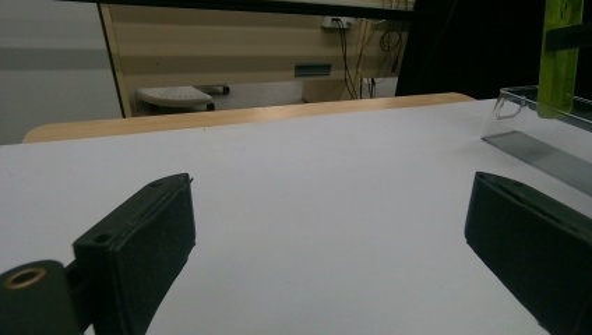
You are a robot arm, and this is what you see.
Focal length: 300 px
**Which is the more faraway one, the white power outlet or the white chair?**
the white chair

